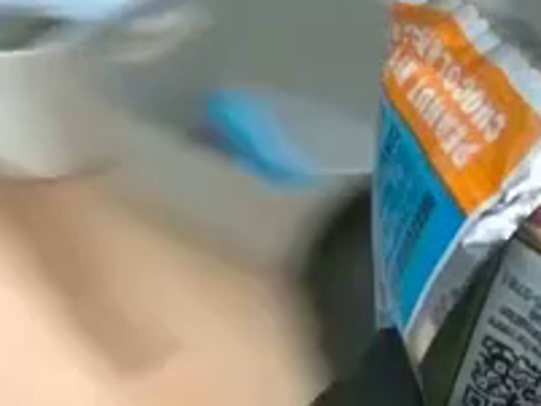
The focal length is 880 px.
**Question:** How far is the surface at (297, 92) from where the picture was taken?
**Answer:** approximately 20.9 inches

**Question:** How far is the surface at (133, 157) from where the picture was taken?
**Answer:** approximately 17.4 inches

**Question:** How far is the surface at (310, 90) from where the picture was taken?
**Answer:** approximately 20.6 inches

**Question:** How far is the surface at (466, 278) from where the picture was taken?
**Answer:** approximately 3.1 inches

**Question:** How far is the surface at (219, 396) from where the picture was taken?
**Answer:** approximately 14.2 inches

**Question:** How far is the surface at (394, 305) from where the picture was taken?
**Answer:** approximately 3.7 inches

